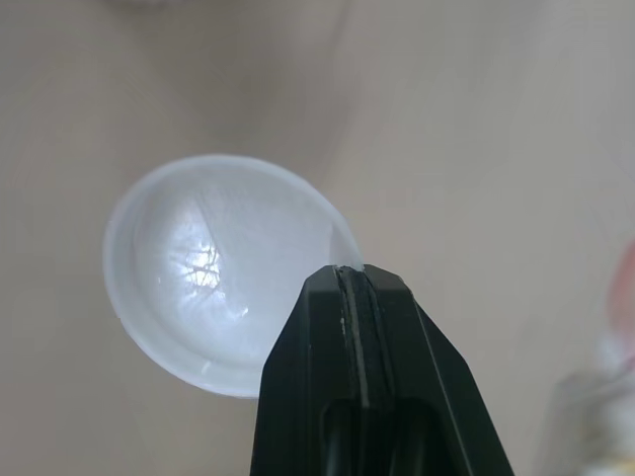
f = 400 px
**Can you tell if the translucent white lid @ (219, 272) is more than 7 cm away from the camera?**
Yes

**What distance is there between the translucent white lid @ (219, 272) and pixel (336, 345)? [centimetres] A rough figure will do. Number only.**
7

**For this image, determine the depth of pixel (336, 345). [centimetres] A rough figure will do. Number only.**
6

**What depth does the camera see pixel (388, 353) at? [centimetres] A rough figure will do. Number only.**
6

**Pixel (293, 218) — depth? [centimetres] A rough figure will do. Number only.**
13

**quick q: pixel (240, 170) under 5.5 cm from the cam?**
No

